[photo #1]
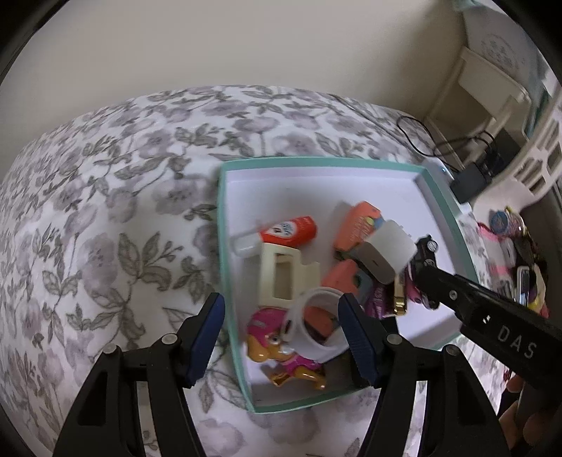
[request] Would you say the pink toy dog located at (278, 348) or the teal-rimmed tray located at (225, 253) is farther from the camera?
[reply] The teal-rimmed tray
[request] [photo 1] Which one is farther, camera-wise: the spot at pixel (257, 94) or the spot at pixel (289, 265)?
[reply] The spot at pixel (257, 94)
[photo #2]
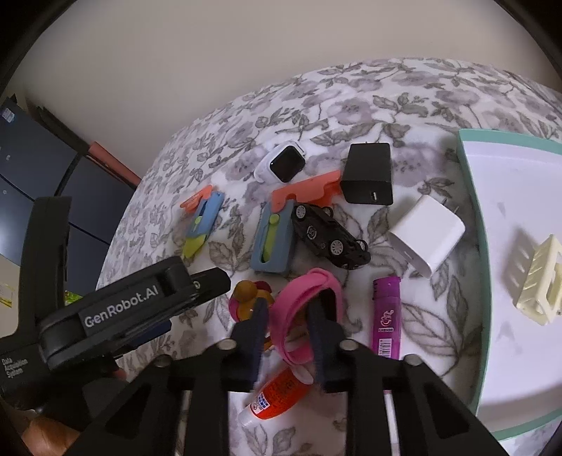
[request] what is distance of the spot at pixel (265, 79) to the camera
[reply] Approx. 402 millimetres
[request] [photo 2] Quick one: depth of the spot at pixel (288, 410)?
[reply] Approx. 134 millimetres
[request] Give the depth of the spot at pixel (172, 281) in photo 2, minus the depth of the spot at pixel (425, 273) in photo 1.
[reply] -44 millimetres
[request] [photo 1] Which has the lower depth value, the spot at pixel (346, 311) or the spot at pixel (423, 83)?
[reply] The spot at pixel (346, 311)
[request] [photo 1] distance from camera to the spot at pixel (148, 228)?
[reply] Approx. 199 millimetres
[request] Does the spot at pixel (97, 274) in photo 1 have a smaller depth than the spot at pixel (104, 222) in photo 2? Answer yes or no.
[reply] Yes
